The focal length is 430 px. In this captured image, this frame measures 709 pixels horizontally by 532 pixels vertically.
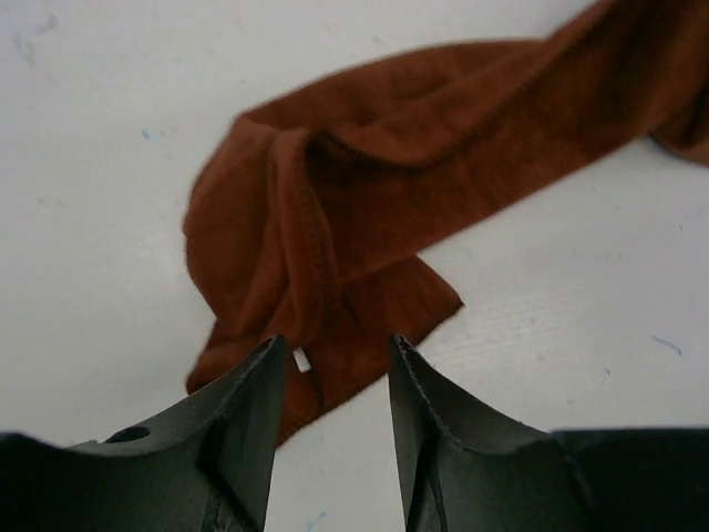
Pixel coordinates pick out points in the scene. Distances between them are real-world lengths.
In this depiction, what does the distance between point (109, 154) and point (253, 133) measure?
4.14 inches

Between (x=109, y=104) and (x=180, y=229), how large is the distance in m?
0.091

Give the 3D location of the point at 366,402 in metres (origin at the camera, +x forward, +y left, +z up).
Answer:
(0.278, -0.003, -0.086)

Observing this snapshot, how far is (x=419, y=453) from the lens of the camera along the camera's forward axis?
2.94 inches

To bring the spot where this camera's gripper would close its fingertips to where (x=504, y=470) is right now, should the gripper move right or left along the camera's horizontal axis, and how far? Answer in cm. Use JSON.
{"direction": "right", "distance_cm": 2.2}

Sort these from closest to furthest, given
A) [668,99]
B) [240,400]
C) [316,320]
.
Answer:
[240,400] → [316,320] → [668,99]

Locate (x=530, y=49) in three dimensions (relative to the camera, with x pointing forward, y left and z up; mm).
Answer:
(269, -106, 138)

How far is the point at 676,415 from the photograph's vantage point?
0.947 feet

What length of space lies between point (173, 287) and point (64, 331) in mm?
73

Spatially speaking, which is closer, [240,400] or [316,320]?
[240,400]

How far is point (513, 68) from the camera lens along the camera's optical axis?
267mm

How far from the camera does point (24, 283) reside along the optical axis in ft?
0.878

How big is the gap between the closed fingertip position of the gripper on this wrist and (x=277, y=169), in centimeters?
9.7

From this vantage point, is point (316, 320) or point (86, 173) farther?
point (86, 173)

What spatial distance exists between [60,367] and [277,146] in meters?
0.201

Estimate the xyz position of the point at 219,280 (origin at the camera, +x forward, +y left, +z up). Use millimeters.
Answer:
(221, 73, -6)

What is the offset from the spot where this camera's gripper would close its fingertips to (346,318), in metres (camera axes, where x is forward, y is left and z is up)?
(0.119, 0.001, -0.006)

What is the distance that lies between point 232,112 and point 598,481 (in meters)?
0.286

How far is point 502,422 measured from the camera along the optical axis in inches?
2.98

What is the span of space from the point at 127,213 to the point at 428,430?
0.262 meters

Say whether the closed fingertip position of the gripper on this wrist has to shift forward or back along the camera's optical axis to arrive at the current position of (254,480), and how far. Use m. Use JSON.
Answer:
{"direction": "back", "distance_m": 0.053}

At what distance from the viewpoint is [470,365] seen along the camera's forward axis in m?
0.282

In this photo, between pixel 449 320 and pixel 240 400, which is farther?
pixel 449 320

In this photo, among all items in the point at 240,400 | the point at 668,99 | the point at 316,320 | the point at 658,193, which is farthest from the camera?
the point at 658,193

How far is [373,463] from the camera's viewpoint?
279 mm

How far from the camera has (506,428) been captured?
0.233 feet

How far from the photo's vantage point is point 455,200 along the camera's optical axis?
0.269 meters
